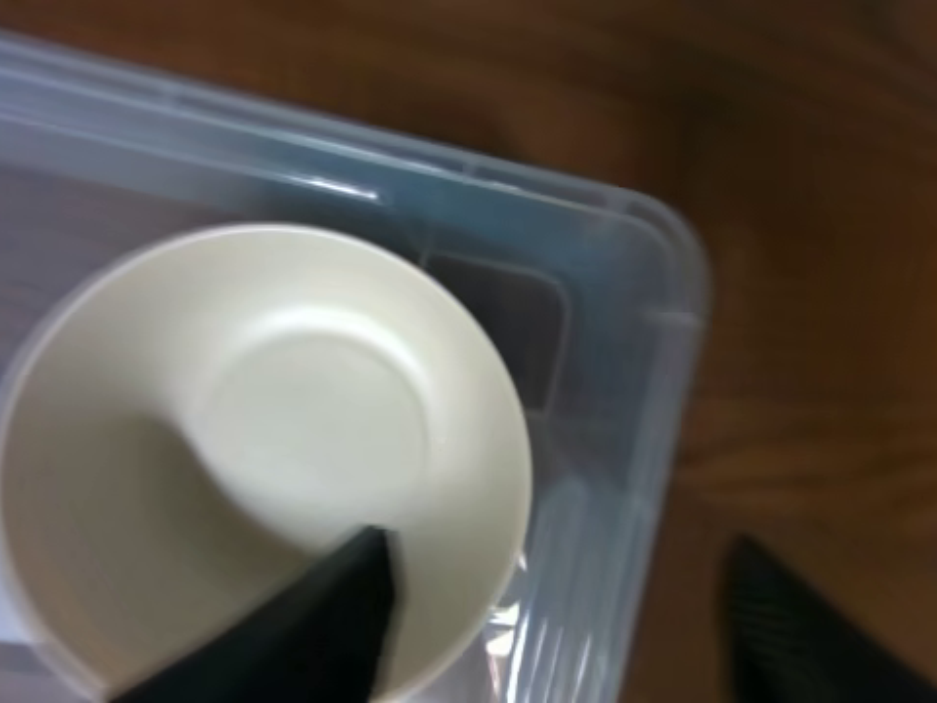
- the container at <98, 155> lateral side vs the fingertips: left
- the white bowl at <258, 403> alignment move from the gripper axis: 12.7 centimetres left, 6.4 centimetres down
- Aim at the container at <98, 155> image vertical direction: up
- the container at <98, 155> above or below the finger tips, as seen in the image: above
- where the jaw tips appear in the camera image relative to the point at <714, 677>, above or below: above
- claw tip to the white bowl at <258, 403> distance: 21.9 centimetres
